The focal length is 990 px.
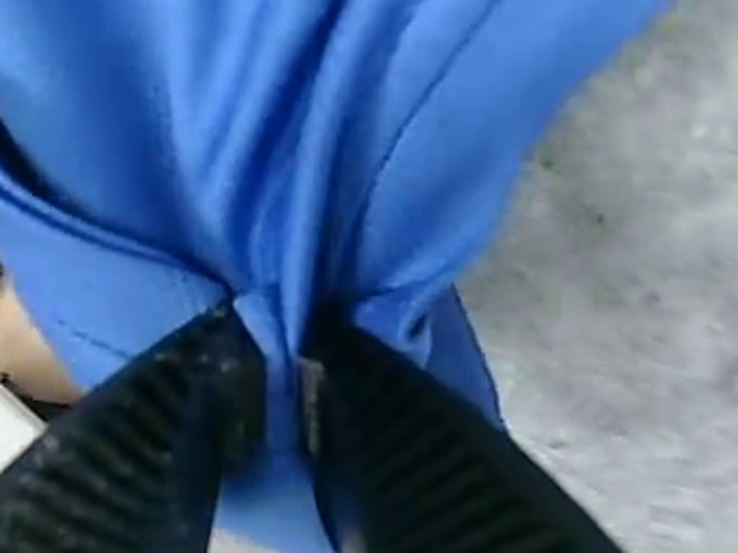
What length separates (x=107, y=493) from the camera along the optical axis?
0.10m

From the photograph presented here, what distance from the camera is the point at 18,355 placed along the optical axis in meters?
0.21

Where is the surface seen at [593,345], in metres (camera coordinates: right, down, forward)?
(0.038, 0.011, 0.170)

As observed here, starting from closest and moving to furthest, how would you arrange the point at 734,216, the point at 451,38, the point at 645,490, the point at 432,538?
the point at 432,538 < the point at 451,38 < the point at 734,216 < the point at 645,490

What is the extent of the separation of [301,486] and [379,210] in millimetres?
38

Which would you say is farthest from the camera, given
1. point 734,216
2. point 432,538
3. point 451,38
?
point 734,216

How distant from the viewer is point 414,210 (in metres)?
0.13

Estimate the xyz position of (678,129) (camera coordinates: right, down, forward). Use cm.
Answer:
(4.4, -2.1, 14.1)

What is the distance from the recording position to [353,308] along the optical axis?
0.14 m

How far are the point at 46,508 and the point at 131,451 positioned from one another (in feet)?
0.04

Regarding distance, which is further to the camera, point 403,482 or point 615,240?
point 615,240

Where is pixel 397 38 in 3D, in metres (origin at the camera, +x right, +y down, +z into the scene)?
(0.004, -0.029, 0.121)

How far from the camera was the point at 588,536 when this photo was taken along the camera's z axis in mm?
92

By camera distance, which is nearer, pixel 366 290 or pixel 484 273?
pixel 366 290

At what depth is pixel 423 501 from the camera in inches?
3.85

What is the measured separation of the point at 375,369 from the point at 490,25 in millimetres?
44

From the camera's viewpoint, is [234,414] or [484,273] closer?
[234,414]

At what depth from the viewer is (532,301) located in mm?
167

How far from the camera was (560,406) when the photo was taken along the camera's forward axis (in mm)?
181

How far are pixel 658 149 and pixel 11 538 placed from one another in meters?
0.10

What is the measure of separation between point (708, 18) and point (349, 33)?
4.8 centimetres

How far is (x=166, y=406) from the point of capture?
112 millimetres

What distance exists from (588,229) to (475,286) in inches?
0.88
